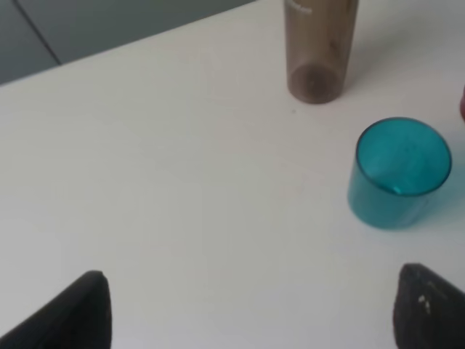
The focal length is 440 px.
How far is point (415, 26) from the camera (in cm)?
52.1
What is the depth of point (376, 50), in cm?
50.9
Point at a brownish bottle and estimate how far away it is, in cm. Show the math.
Location: (320, 25)
Edge pixels: (286, 51), (349, 51)
Size in pixels = 349 - 286 = 63 px
True size ≈ 6.0 cm
Distance = focal length · true size / size in pixels = 440 · 6.0 / 63 = 41.9 cm
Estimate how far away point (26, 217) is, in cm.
45.0
